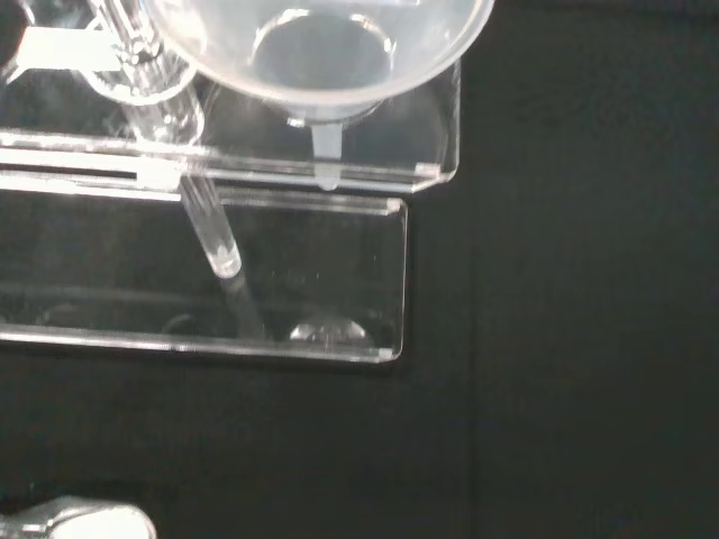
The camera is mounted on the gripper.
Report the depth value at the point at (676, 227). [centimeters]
41.0 centimeters
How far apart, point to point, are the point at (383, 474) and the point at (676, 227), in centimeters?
22.6 centimeters
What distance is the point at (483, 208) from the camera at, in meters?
0.409 meters
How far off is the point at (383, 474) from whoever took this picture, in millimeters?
349 millimeters
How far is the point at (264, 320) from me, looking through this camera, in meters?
0.375 meters
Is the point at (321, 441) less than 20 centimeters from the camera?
no
